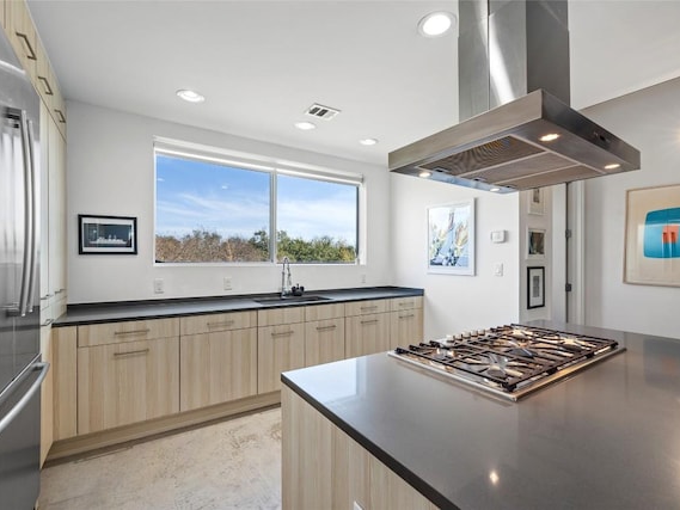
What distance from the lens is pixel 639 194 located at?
107 inches

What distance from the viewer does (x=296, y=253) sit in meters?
3.85

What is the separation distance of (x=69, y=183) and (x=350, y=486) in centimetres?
296

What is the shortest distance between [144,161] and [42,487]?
2.34 metres

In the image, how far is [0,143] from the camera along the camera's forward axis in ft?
3.64

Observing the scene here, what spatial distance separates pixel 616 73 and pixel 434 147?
1.87 meters

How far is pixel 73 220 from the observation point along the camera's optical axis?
2620 millimetres

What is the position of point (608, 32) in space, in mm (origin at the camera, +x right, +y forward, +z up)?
(1422, 1834, 1177)

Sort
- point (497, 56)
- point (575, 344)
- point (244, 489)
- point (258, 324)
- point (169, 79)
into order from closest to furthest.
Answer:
1. point (497, 56)
2. point (575, 344)
3. point (244, 489)
4. point (169, 79)
5. point (258, 324)

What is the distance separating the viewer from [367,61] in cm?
210

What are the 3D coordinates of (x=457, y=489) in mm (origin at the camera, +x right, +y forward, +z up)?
(211, 623, -422)

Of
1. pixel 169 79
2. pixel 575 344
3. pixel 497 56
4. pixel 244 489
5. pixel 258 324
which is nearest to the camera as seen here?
pixel 497 56

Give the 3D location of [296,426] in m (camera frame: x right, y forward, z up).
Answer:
(-0.14, 1.15, -0.58)

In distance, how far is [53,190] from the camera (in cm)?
215

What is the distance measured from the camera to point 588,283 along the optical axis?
3.01m

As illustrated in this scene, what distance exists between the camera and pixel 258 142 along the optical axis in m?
3.49

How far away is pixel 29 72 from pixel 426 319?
380cm

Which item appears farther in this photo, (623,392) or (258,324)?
(258,324)

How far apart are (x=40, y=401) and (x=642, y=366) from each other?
8.69ft

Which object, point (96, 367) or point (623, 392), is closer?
point (623, 392)

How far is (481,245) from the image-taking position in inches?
135

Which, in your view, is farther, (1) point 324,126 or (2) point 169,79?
(1) point 324,126

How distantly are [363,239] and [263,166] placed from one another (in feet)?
4.97
